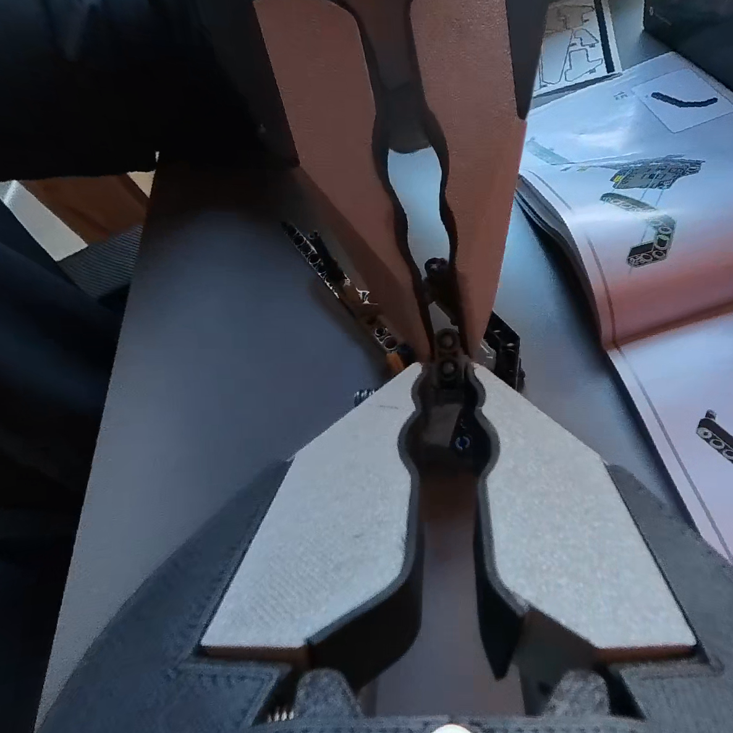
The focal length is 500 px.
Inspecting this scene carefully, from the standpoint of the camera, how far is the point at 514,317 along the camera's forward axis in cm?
22.2

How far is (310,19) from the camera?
0.465ft

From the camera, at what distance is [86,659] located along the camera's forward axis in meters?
0.066

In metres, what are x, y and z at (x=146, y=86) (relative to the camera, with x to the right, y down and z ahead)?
(-0.132, -0.173, 0.365)

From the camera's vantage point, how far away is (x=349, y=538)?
79mm

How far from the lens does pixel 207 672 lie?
62 mm

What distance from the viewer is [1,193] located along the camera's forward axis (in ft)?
8.267

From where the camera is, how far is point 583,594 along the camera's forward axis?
0.063m

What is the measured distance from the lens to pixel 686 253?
17.4cm

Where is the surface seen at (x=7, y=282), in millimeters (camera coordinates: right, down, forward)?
(-168, -37, 282)

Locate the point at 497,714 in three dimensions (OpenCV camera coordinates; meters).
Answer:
(0.040, 0.106, 0.136)

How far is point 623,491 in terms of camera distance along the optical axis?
81mm
